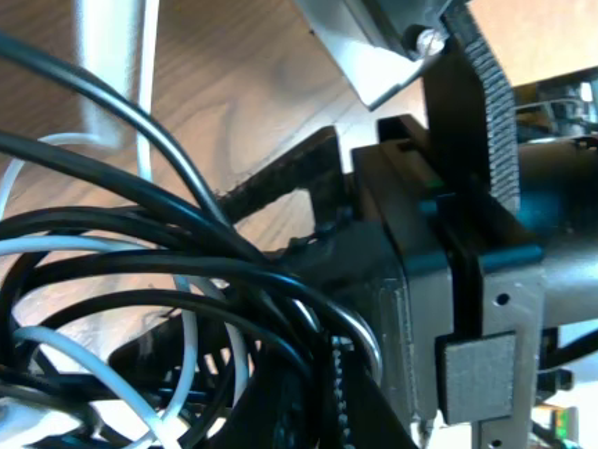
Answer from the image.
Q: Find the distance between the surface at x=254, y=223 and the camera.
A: About 32.7 centimetres
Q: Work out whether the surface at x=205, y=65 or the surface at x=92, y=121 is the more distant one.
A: The surface at x=205, y=65
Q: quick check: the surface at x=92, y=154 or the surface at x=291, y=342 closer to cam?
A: The surface at x=291, y=342
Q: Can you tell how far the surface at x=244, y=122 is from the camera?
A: About 32.6 centimetres
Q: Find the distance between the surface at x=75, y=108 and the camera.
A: About 23.0 centimetres
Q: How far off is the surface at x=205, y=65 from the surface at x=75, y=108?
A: About 9.9 centimetres
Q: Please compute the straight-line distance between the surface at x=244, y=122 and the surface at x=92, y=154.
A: About 11.9 centimetres
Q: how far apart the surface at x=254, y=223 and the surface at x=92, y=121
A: About 12.9 centimetres
